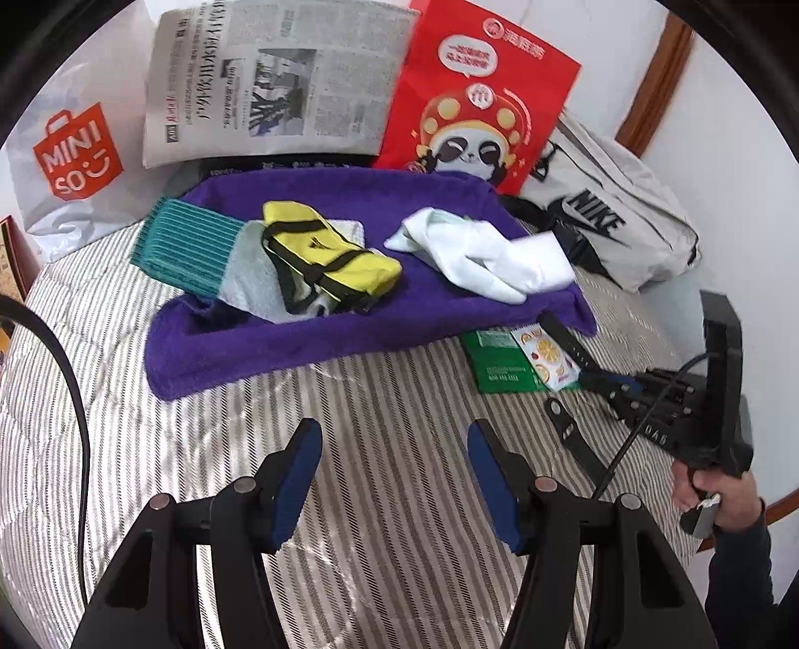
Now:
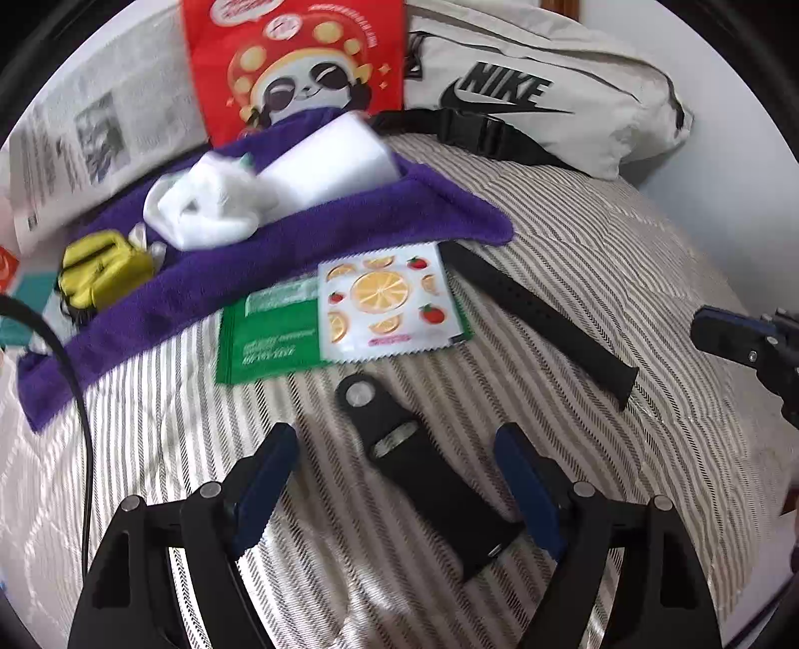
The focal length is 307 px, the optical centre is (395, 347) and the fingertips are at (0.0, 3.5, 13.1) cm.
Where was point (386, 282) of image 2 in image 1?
[547, 345]
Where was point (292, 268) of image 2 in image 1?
[509, 324]
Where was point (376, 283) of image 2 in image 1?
[545, 346]
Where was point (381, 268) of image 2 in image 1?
[540, 337]
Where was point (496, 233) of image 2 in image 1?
[588, 330]
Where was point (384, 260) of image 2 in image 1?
[538, 331]
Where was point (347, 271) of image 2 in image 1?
[533, 336]
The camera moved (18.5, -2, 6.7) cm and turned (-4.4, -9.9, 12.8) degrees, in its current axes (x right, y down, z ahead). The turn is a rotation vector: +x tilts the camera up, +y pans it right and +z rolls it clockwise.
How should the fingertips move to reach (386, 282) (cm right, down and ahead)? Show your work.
In image 1: (547, 345)
Lens distortion: too large to triangulate
Estimated depth ≈ 15.5 cm
Right of the camera = (x - centre x) * depth / focal length = (386 - 395) * 15.5 / 307 = -0.5 cm
Down from the camera = (y - centre y) * depth / focal length = (282 - 347) * 15.5 / 307 = -3.3 cm
Offset = (right, down, depth) - fingertips = (-0.5, -3.3, 15.5) - (0.0, 3.5, 13.1) = (-0.5, -6.8, 2.4) cm
Is that point where the fingertips would close? no
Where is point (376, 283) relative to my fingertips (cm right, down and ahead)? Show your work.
In image 1: (545, 346)
Lens distortion: too large to triangulate
Estimated depth ≈ 15.5 cm
Right of the camera = (x - centre x) * depth / focal length = (376 - 395) * 15.5 / 307 = -1.0 cm
Down from the camera = (y - centre y) * depth / focal length = (283 - 347) * 15.5 / 307 = -3.2 cm
Offset = (right, down, depth) - fingertips = (-1.0, -3.2, 15.5) - (0.0, 3.5, 13.1) = (-1.0, -6.7, 2.4) cm
Is that point where the fingertips would close? no
